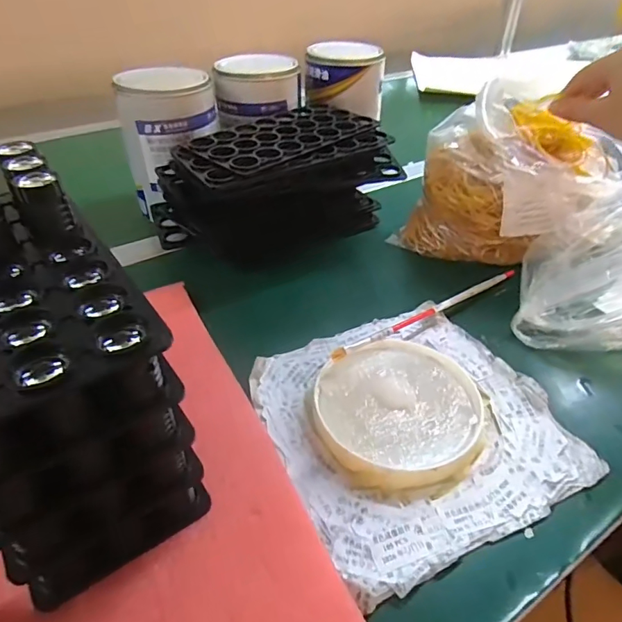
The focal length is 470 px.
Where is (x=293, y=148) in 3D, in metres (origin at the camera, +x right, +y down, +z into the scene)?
(-0.017, -0.155, 0.448)

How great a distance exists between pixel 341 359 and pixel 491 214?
222mm

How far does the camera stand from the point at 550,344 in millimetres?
402

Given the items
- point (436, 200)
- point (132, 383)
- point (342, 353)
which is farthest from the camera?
point (436, 200)

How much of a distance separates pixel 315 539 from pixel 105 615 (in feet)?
0.38

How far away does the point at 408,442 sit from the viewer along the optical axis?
12.54 inches

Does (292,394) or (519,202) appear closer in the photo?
(292,394)

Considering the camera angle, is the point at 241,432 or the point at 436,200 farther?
the point at 436,200

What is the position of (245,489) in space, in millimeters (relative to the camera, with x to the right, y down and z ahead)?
(-41, 111, 292)

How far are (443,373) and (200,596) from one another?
0.729 ft

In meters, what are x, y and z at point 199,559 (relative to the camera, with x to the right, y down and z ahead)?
(-0.062, 0.139, 0.263)

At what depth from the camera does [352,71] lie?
60.6cm

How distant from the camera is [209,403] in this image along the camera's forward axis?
0.33 m

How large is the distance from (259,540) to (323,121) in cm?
41.0

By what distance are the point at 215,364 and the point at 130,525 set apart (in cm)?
13.6

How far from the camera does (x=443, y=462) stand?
301 millimetres

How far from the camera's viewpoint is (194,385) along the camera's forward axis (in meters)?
0.34

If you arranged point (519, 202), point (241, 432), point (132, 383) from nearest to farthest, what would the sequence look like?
point (132, 383)
point (241, 432)
point (519, 202)

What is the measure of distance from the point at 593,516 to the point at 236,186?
1.182 feet

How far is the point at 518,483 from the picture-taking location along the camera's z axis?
0.31 metres

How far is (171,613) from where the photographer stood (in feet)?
0.79

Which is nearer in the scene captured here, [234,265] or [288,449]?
[288,449]

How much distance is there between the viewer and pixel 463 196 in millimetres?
461
